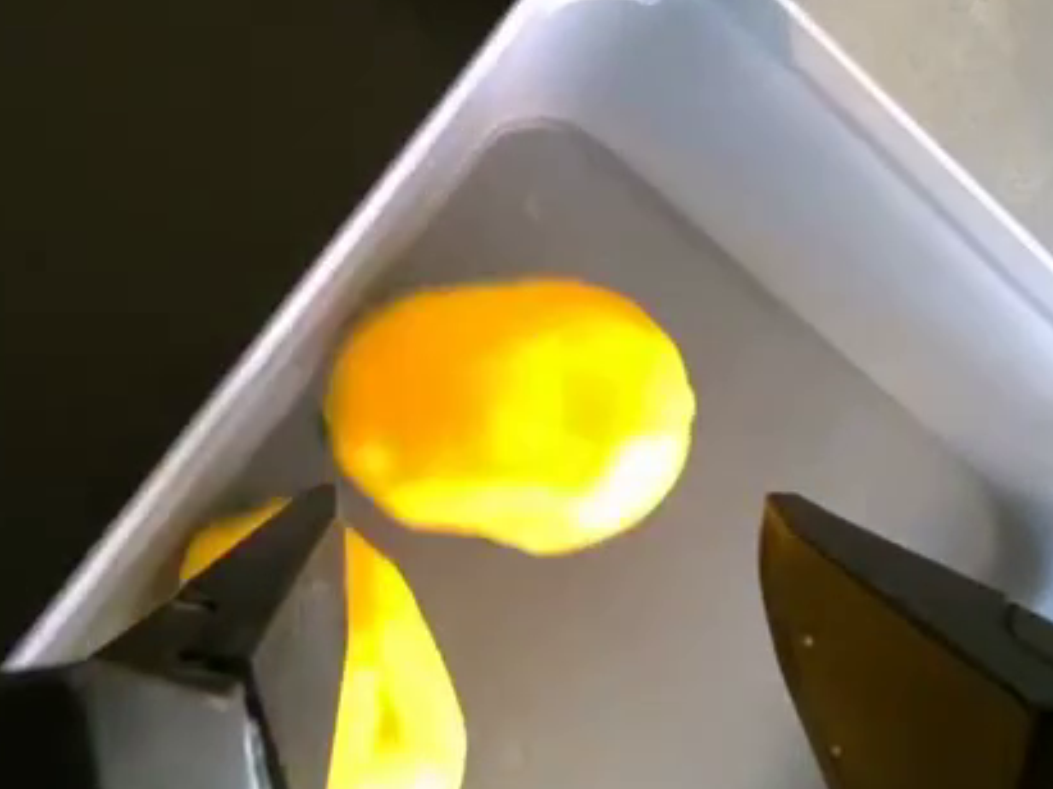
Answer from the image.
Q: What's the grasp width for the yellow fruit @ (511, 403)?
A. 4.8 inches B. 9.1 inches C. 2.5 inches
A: C
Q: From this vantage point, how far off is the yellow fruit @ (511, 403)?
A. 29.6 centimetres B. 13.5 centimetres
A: B
